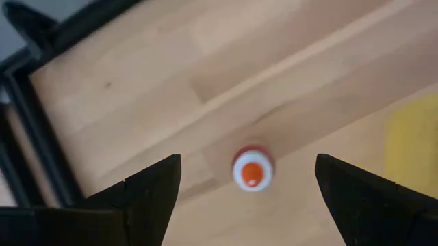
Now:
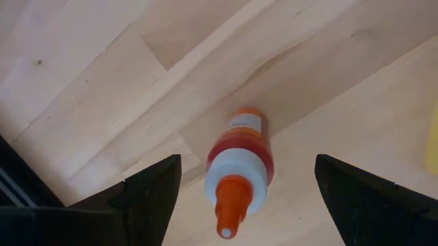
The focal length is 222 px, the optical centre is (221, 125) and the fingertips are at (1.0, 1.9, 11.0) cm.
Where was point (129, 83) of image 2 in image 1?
[172, 108]
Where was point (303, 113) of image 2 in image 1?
[292, 149]
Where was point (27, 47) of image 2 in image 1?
[104, 73]
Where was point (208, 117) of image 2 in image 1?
[225, 143]
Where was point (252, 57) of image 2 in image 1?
[263, 104]
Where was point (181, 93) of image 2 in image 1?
[209, 122]
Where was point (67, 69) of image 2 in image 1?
[128, 92]
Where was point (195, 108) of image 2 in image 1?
[217, 134]
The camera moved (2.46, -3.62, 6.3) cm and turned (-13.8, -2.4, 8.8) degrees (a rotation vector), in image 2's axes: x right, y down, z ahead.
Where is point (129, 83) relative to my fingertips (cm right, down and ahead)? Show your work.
In image 1: (172, 108)
Lens distortion: small
With the camera's turn undone = (172, 108) rotated by (13.8, 2.4, -8.8) degrees = (173, 60)
Disparity in x = 173 − 129 = 44 px
Pixels from centre = 173 − 221 = -48 px
Depth = (focal length × move right − pixels from centre × move ahead) / disparity = (222 × 2.46 − (-48) × 6.3) / 44 = (546.12 − (-302.4)) / 44 = 848.52 / 44 = 19.3 cm
Right of the camera = (x − centre x) × depth / focal length = (129 − 221) × 19.3 / 222 = -8.0 cm
Down from the camera = (y − centre y) × depth / focal length = (83 − 125) × 19.3 / 222 = -3.7 cm
From the fingertips = (right, down, depth) − fingertips = (-8.0, -3.7, 19.3) − (1.0, 1.9, 11.0) = (-9.0, -5.6, 8.3) cm
Between the fingers? no
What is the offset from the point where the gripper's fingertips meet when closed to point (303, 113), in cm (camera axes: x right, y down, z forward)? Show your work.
In image 1: (292, 149)
Lens distortion: small
With the camera's turn undone = (292, 149) rotated by (13.8, 2.4, -8.8) degrees = (302, 83)
Disparity in y = 83 − 113 = -30 px
Pixels from centre = 83 − 125 = -42 px
Depth = (focal length × move down − pixels from centre × move ahead) / disparity = (222 × (-3.62) − (-42) × 6.3) / (-30) = (-803.64 − (-264.6)) / (-30) = -539.04 / (-30) = 18.0 cm
Right of the camera = (x − centre x) × depth / focal length = (303 − 221) × 18.0 / 222 = 6.6 cm
Down from the camera = (y − centre y) × depth / focal length = (113 − 125) × 18.0 / 222 = -1.0 cm
From the fingertips = (right, down, depth) − fingertips = (6.6, -1.0, 18.0) − (1.0, 1.9, 11.0) = (5.6, -2.9, 7.0) cm
Between the fingers? no
